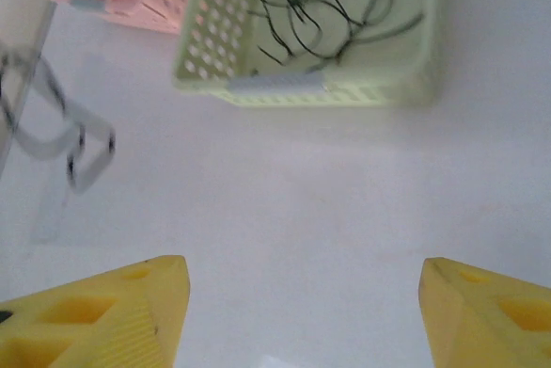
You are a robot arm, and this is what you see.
axial distance tip to the pale green basket at (x=220, y=62) (centimeters): 27.6
the pale green basket at (x=220, y=62) left-right offset (centimeters): 7.8 to the left
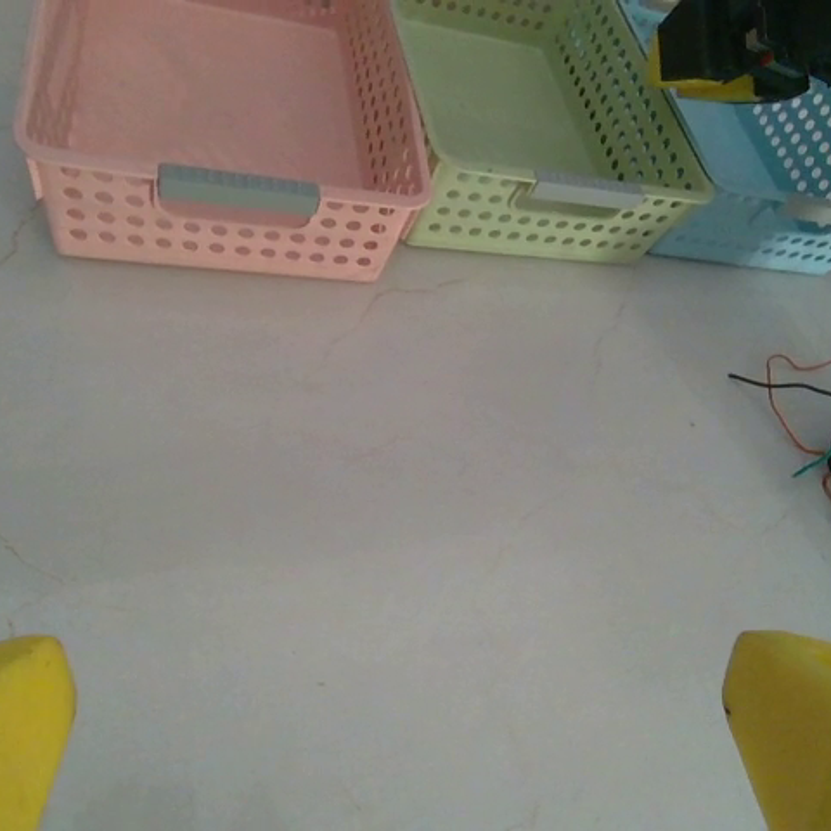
axial distance tip to the pink basket at (x=206, y=134) (centimeters): 42.2
the pink basket at (x=206, y=134) left-right offset (centimeters): 12.6 to the left
